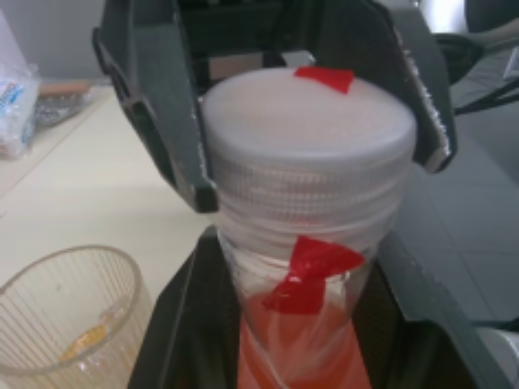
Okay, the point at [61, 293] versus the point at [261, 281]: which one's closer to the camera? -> point at [261, 281]
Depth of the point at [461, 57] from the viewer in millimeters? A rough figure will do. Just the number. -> 217
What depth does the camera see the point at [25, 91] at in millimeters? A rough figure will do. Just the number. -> 434
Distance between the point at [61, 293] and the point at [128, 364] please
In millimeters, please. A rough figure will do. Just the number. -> 59
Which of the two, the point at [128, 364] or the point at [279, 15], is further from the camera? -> point at [128, 364]
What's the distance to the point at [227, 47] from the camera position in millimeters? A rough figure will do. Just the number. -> 96
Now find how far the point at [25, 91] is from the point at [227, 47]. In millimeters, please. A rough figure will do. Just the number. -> 470
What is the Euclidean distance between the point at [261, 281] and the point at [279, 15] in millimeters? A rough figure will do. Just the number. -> 75
